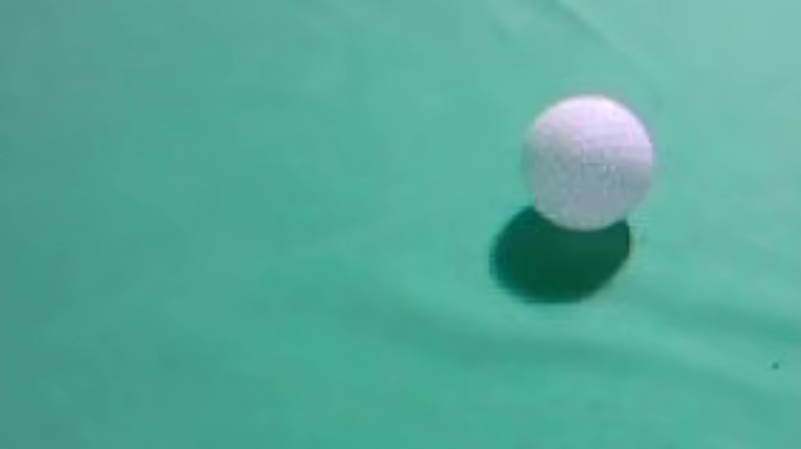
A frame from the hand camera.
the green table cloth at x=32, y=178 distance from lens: 462 mm
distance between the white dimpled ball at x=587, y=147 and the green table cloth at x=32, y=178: 185 mm
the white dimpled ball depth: 405 mm
